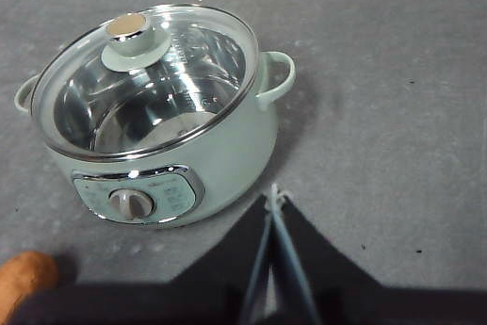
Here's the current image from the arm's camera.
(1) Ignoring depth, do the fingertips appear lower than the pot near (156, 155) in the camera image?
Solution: yes
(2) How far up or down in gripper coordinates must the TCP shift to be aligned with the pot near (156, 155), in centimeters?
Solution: 8.7 down
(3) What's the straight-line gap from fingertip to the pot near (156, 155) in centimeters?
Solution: 25.3
